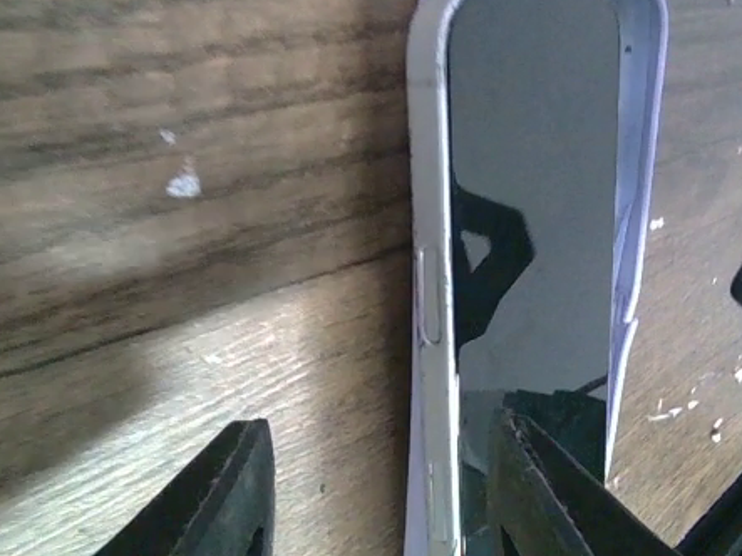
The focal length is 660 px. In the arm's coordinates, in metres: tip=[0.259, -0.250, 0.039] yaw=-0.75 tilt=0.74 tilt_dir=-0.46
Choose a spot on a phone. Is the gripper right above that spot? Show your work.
Phone: at (521, 52)
Going straight down, the gripper lands at: (265, 381)
Error right in the image ≈ 0.044 m
Error up in the image ≈ 0.057 m
Image right, in the arm's axes = (cos(yaw), sin(yaw)) = (cos(-0.75), sin(-0.75)) = (0.732, -0.682)
Image up, in the arm's axes = (-sin(yaw), cos(yaw)) = (0.682, 0.732)
Move = error right × image right + error up × image up = 0.044 × (0.732, -0.682) + 0.057 × (0.682, 0.732) = (0.071, 0.012) m
New position = tip + move = (0.259, -0.250) + (0.071, 0.012) = (0.330, -0.238) m
Distance to move = √(0.071² + 0.012²) = 0.072 m
Lined up (within 0.02 m)? 0.072 ≥ 0.02, so no
